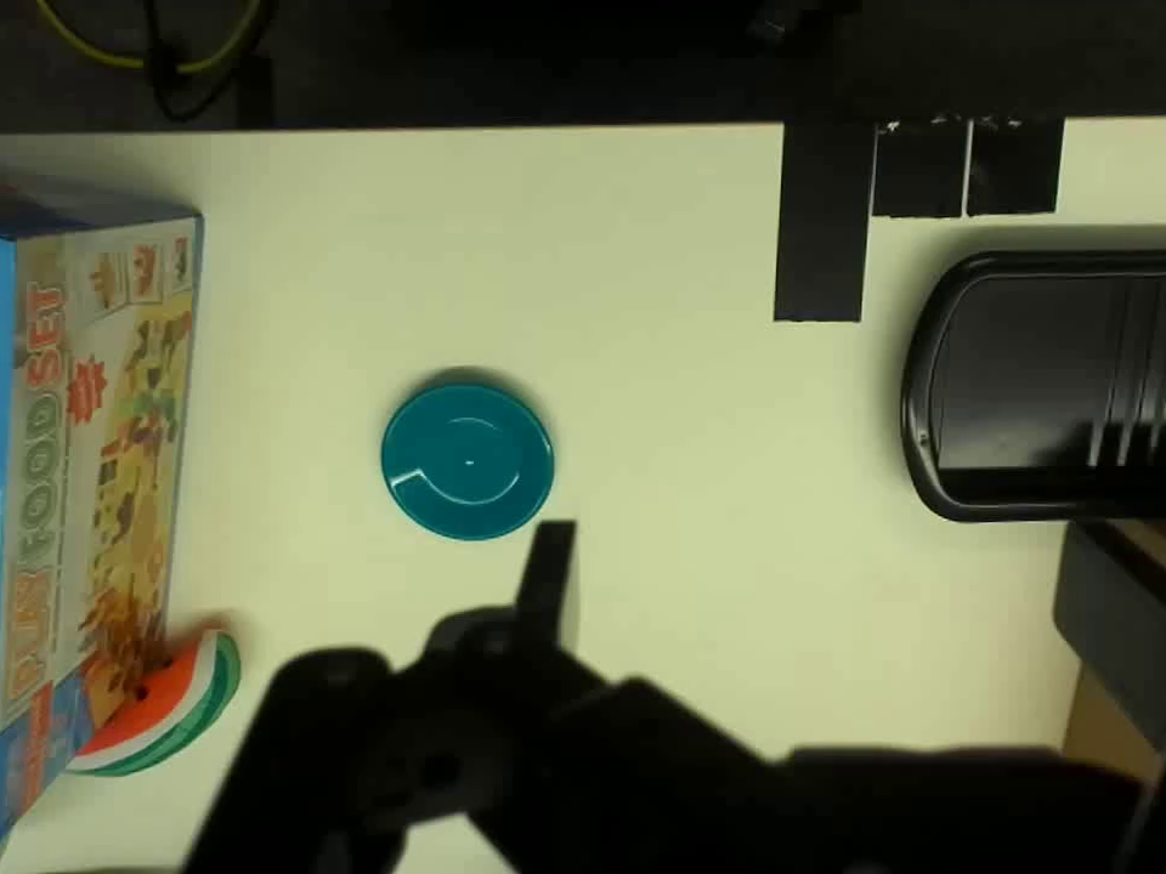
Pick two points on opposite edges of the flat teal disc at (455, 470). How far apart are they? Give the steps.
Real size ≈ 9.9 cm
Endpoints: (410, 517), (526, 400)
Size in the image = √((526 - 410)² + (517 - 400)²) = 165 px
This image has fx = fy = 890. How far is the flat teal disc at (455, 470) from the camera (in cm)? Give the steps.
Distance = focal length · real size / size in the image = 890 · 9.9 / 165 = 53.4 cm
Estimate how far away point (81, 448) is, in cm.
40.4
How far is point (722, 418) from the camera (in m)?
0.522
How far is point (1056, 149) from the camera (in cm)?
47.8
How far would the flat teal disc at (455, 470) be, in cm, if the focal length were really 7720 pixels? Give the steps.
Distance = focal length · real size / size in the image = 7720 · 9.9 / 165 = 463.2 cm
